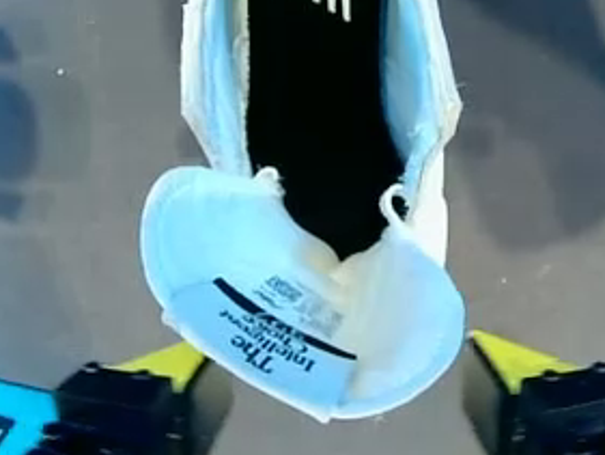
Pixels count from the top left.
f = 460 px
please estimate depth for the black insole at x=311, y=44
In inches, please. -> 6.9 inches
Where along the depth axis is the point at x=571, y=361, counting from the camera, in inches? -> 10.6 inches
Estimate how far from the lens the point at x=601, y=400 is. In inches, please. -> 2.8 inches
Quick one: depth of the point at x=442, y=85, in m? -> 0.113 metres
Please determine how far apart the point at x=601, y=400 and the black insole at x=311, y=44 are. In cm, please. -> 16.1 centimetres
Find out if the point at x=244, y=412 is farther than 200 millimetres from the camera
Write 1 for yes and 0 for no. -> 1
